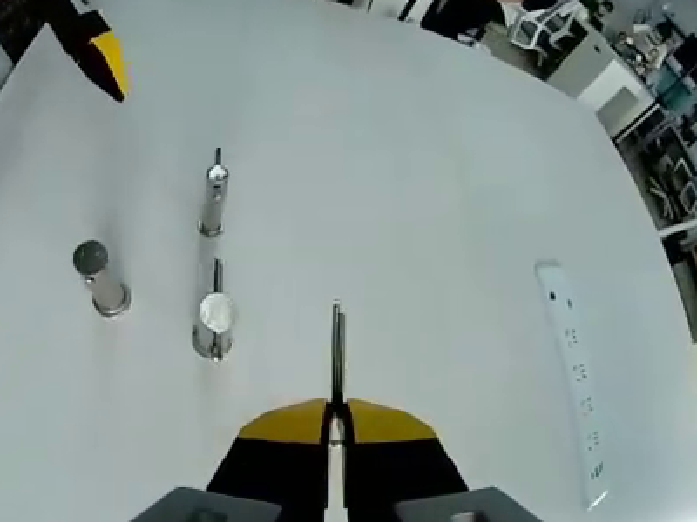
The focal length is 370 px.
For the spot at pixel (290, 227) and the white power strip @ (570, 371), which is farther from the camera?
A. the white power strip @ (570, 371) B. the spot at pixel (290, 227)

A

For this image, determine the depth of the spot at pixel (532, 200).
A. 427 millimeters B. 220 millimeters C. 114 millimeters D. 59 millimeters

A

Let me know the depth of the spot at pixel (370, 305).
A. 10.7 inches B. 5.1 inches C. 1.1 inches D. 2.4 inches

A

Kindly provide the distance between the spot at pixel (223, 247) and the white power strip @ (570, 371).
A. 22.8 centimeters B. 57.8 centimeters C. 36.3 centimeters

C

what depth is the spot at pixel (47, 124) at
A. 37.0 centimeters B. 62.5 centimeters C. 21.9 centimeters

C

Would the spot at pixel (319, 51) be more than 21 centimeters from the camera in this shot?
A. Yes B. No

A

